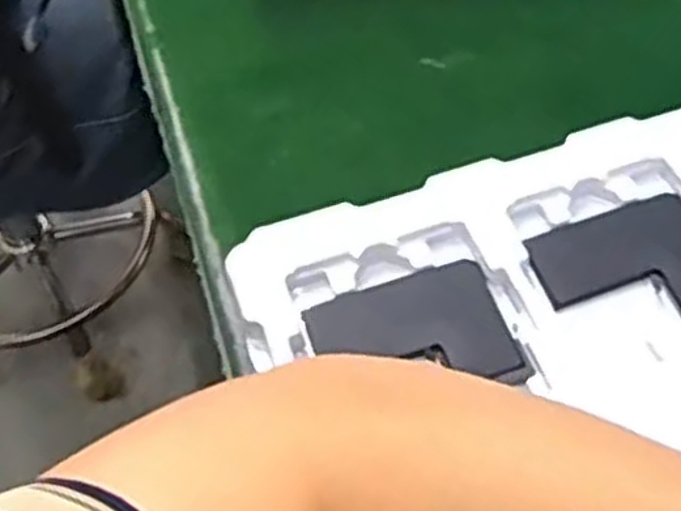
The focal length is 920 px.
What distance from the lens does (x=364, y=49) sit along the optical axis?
19.01 inches

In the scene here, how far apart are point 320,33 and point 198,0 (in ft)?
0.25

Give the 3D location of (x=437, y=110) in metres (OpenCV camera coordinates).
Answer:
(0.049, -0.073, 0.456)

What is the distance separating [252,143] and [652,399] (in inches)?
8.65

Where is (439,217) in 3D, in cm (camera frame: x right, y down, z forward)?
(4.3, -1.6, 39.8)

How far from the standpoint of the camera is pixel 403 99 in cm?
46.2

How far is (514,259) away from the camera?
0.39 metres

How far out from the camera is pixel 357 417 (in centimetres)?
25.1

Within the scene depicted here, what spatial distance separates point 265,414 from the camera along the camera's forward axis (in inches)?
10.04

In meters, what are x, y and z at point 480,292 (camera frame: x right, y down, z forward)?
(0.059, 0.015, 0.386)

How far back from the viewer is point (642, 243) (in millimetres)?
394

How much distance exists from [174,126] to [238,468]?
256 mm

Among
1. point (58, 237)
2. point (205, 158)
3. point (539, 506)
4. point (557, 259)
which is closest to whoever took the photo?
point (539, 506)

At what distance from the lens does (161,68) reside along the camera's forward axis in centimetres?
48.7

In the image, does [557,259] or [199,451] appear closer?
[199,451]

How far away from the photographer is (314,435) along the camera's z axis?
0.25 metres

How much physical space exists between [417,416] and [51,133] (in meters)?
0.65

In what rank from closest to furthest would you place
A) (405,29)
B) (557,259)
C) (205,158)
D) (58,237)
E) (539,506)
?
(539,506), (557,259), (205,158), (405,29), (58,237)

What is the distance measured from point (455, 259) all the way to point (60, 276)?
3.040ft

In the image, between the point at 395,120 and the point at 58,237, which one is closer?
the point at 395,120

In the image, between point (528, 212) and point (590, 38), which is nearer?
point (528, 212)

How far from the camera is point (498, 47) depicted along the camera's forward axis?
47.3cm

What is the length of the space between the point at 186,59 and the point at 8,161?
1.322 feet
